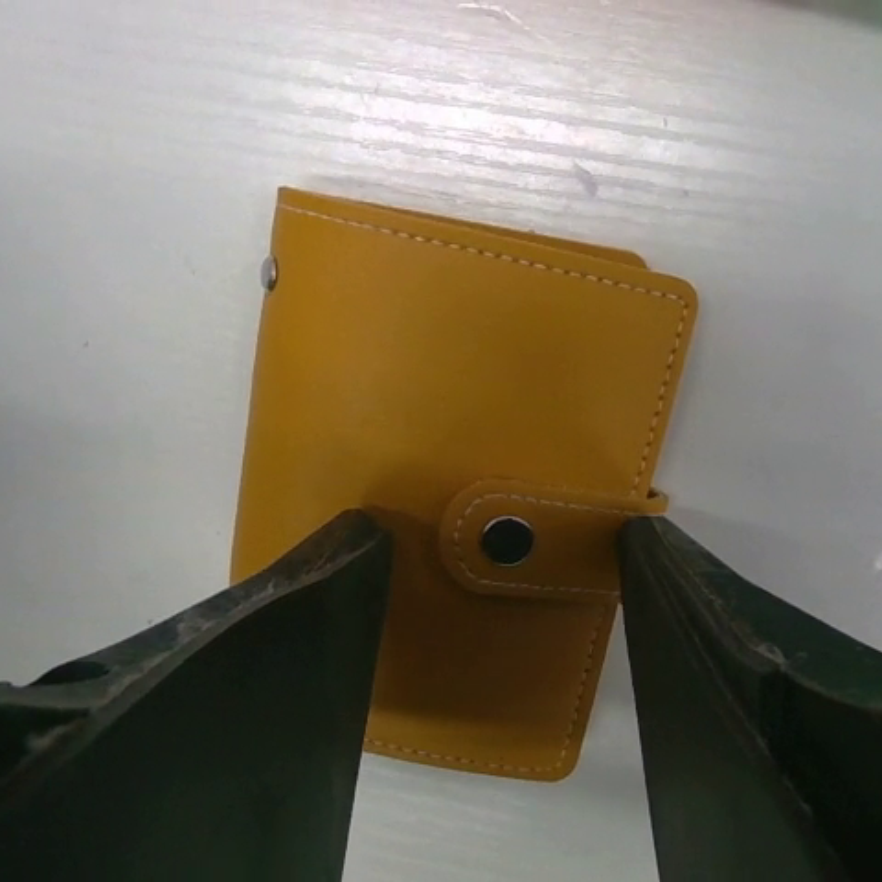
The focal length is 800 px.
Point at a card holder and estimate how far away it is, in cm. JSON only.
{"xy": [460, 405], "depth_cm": 14.3}
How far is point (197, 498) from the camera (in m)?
0.172
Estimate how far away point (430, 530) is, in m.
0.149
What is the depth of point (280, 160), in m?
0.155
